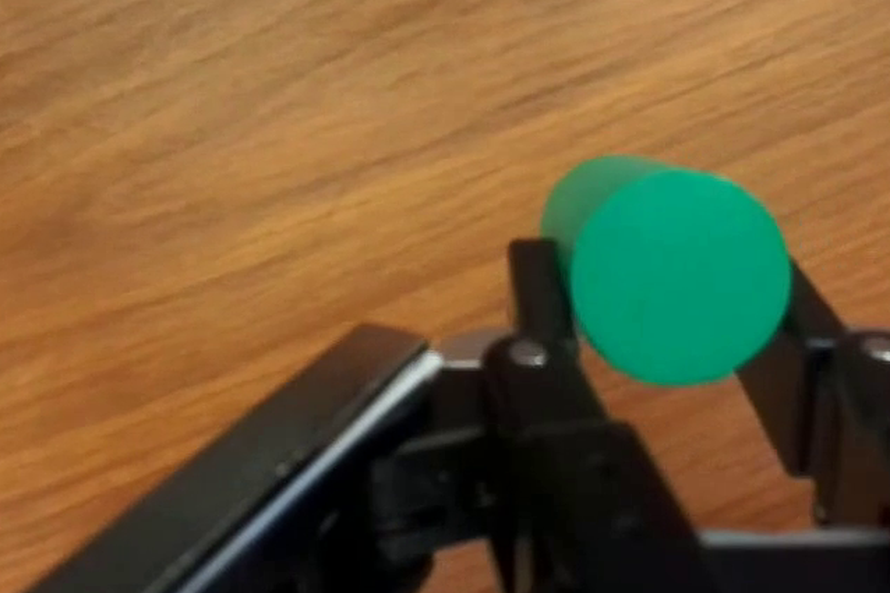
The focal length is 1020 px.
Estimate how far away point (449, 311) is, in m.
0.24
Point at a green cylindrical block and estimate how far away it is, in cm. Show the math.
Pixel: (675, 257)
Opposite edges: (573, 301), (773, 222)
Apparent span = sqrt((773 - 573)^2 + (301 - 222)^2) = 215 px
True span: about 3.0 cm
Distance = focal length * true span / apparent span = 1020 * 3.0 / 215 = 14.2 cm
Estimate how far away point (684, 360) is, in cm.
14.3
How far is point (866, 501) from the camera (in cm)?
10.9
